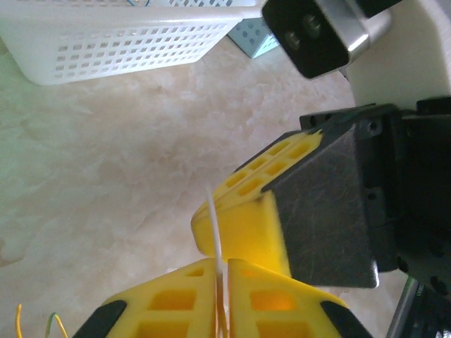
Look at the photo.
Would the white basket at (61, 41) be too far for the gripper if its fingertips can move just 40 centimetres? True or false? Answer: False.
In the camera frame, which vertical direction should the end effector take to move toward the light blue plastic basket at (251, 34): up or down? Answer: Up.
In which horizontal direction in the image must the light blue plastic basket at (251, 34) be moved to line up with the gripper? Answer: Left.
